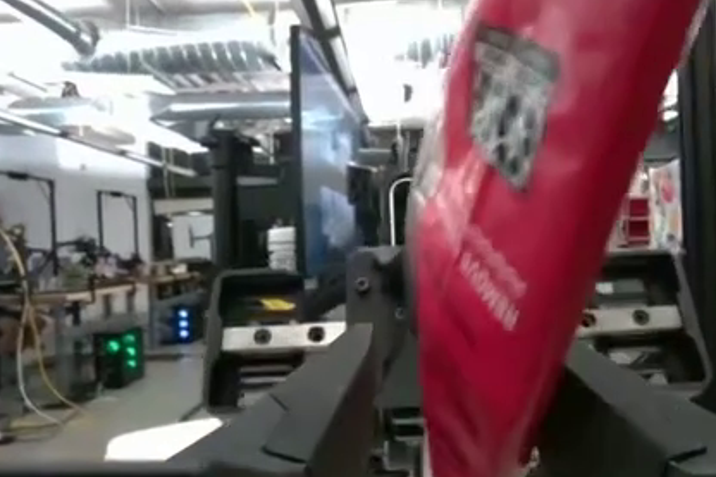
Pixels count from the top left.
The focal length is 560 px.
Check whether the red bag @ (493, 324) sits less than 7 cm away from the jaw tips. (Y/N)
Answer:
Y
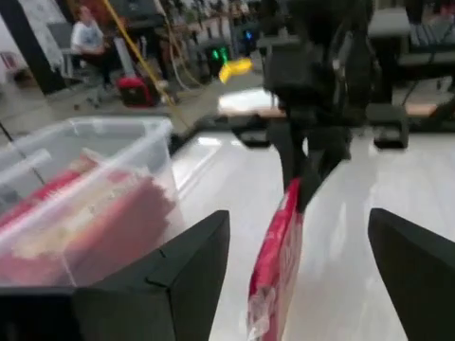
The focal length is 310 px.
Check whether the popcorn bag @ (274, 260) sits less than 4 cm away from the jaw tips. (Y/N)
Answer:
N
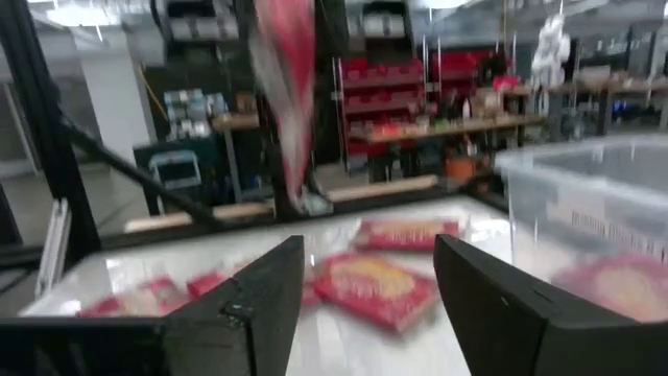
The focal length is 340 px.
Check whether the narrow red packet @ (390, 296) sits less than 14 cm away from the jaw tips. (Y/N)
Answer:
N
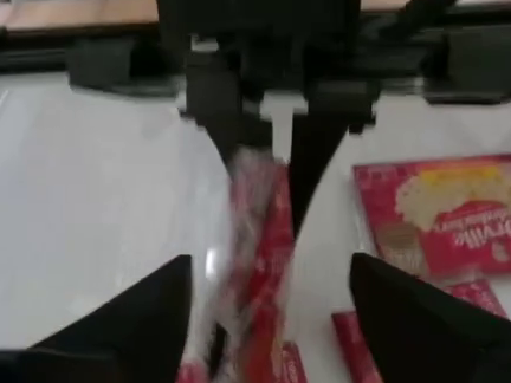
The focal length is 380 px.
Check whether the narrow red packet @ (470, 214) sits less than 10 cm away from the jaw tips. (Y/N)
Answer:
N
